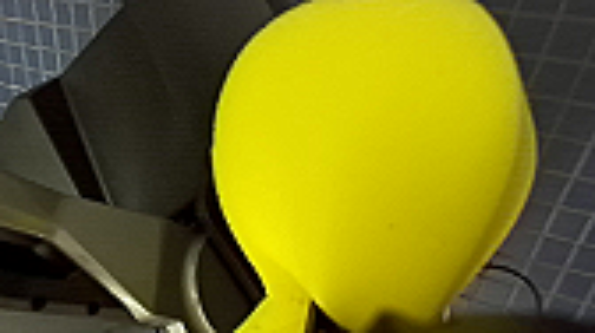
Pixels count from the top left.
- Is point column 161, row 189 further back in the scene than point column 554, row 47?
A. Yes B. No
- B.
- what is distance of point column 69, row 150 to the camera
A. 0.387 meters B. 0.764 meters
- A.
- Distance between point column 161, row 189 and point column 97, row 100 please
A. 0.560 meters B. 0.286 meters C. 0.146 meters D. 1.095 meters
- C.
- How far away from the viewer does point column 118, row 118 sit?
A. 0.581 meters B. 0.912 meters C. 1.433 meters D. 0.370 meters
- D.
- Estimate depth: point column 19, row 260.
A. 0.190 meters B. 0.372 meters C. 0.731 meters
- A.
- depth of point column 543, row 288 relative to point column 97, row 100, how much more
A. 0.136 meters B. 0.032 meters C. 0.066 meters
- A.
